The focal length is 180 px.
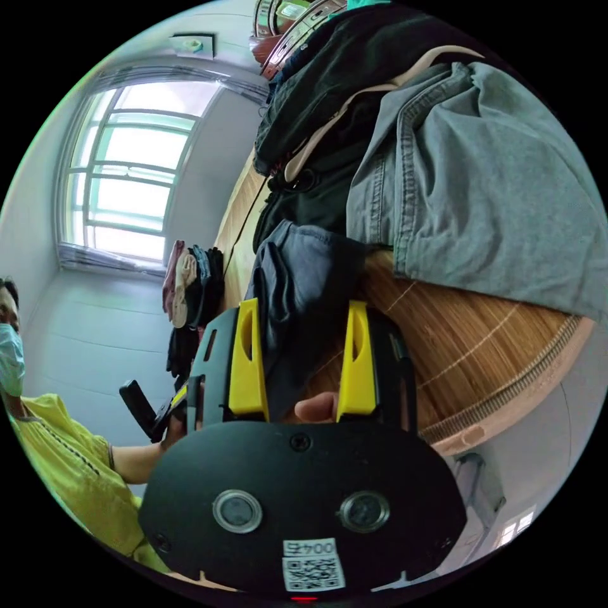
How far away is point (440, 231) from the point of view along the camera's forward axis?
108 mm

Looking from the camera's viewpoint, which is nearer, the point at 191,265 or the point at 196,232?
the point at 191,265

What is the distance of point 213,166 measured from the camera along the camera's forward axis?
1386 millimetres

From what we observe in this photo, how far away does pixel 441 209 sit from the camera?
10.3 centimetres

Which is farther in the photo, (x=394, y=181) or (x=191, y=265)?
(x=191, y=265)

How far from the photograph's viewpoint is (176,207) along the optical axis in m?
1.559

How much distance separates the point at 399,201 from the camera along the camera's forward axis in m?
0.132

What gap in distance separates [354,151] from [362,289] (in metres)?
0.197

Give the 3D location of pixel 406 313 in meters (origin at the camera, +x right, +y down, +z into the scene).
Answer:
(0.088, 0.004, 0.140)

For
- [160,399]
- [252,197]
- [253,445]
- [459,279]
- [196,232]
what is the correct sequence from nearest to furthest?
[253,445] < [459,279] < [252,197] < [160,399] < [196,232]

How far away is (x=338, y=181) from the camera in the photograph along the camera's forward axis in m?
0.212

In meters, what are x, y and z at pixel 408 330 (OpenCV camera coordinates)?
(0.088, 0.019, 0.137)

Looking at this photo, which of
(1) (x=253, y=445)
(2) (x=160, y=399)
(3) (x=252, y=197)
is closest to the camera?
(1) (x=253, y=445)

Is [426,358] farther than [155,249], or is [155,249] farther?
[155,249]

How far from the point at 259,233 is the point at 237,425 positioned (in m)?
0.391

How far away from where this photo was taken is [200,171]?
4.516 ft

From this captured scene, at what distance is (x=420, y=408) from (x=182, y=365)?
1.337 metres

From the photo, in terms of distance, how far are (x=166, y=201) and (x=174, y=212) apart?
9.64 inches

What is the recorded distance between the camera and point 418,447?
4.0cm

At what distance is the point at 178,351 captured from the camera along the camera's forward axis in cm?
94.0

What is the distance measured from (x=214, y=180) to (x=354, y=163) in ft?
6.899

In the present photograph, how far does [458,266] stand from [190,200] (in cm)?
239.4

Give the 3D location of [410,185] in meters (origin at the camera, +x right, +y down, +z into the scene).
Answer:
(0.094, -0.111, 0.120)
